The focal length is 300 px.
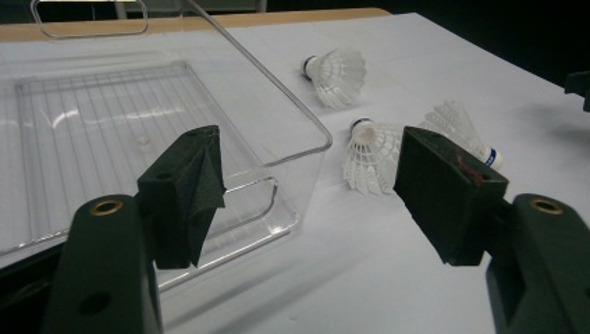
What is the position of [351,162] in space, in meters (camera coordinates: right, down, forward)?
(0.051, -0.004, 0.266)

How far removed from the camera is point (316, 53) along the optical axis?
423 mm

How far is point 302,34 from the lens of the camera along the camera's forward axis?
0.467m

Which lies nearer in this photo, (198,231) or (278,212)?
(198,231)

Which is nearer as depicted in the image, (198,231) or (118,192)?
(198,231)

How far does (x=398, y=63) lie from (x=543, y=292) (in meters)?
0.445

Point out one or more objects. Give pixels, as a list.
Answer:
- clear plastic tray (138, 131)

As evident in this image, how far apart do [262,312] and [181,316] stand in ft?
0.137

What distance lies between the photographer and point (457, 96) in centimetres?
40.0

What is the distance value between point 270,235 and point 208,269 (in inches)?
1.72

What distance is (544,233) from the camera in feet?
0.204

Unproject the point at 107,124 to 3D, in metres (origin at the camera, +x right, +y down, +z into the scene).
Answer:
(-0.156, -0.035, 0.250)

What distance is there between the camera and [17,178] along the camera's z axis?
0.651 feet

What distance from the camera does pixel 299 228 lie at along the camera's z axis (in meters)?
0.208

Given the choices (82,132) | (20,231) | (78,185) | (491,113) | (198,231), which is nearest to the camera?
(198,231)

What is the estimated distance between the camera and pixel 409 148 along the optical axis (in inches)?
3.98

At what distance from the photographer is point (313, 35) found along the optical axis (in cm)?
46.8

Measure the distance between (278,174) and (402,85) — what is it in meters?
0.310
